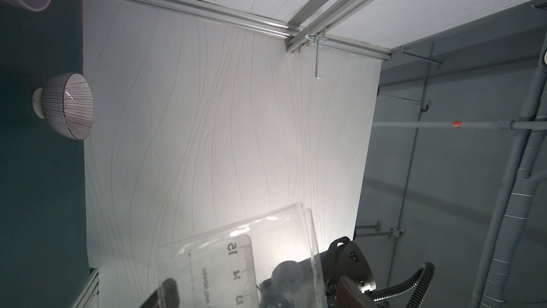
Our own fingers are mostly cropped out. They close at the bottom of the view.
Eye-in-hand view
<question>To point the jaws dead-on at the striped bowl at (64, 100), how much should they move horizontally and vertically in the gripper frame?</question>
<answer>Left: 0.298 meters; up: 0.022 meters.</answer>
<question>Estimate how much forward motion is left before the fingertips come level with the striped bowl at (64, 100).</question>
<answer>~0.284 meters.</answer>
